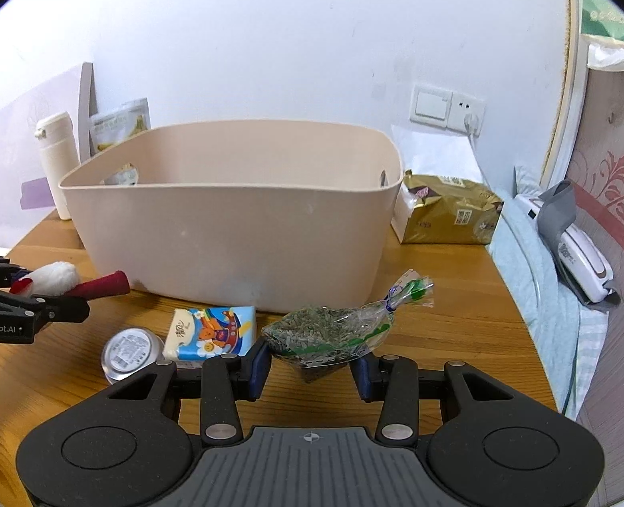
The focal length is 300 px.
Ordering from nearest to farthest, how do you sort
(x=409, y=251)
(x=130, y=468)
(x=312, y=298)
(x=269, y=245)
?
(x=130, y=468)
(x=269, y=245)
(x=312, y=298)
(x=409, y=251)

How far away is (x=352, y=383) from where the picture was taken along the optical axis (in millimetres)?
189

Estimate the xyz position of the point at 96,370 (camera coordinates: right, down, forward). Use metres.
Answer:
(-0.171, 0.089, 0.177)

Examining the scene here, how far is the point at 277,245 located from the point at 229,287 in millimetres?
57

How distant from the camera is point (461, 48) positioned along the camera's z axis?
0.460m

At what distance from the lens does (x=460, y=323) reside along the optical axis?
0.774 feet

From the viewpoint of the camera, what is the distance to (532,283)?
0.318m

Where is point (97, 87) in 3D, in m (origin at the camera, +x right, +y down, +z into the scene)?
(-0.555, -0.449, 0.538)

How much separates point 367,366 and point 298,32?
0.625 m

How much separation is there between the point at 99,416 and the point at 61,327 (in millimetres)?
248

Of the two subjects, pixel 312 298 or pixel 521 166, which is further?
pixel 521 166

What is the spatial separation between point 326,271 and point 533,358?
20.6cm

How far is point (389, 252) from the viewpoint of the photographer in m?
0.318

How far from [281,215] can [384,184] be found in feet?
0.475

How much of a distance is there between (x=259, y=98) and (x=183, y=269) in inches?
20.01

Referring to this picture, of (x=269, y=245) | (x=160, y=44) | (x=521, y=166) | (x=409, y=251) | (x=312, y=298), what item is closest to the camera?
(x=269, y=245)

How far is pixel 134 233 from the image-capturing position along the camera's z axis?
18.5 cm

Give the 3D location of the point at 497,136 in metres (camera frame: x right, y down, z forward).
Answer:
(0.431, -0.282, 0.561)

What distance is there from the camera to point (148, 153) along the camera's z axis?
0.324 meters

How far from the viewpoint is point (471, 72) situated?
48.8 cm

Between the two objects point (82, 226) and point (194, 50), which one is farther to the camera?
point (194, 50)

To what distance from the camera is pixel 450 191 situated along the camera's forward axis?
0.309 m

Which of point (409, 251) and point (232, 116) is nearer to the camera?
point (409, 251)
